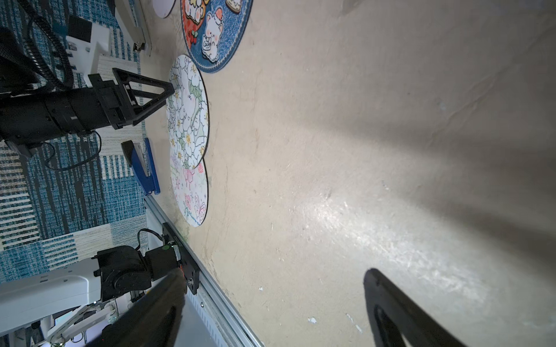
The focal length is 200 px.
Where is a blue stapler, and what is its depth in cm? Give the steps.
Pixel: (132, 148)
Endpoints: (135, 143), (148, 194)
Span in the image = sqrt((148 - 135)^2 + (194 - 143)^2) = 53 px
True span: about 13.8 cm
Depth = focal length * true span / span in the image = 200 * 13.8 / 53 = 52.1 cm
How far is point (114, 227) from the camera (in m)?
0.656
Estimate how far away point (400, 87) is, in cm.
12.1
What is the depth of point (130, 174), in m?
0.644
